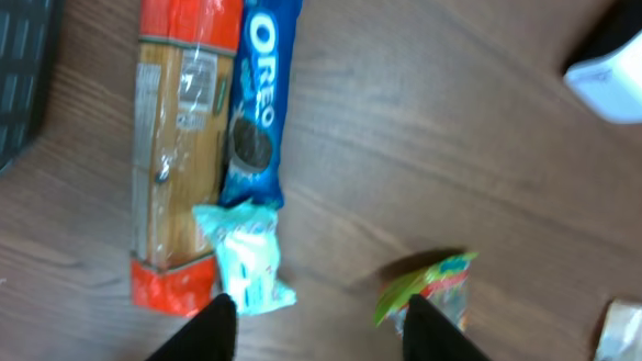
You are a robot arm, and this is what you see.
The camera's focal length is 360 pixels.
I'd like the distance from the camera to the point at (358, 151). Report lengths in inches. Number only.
13.9

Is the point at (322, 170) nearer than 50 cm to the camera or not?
Yes

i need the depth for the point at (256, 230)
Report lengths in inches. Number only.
12.1

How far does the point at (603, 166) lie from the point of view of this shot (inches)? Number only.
15.7

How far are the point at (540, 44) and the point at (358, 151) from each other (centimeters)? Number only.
21.0

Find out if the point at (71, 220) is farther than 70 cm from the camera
No

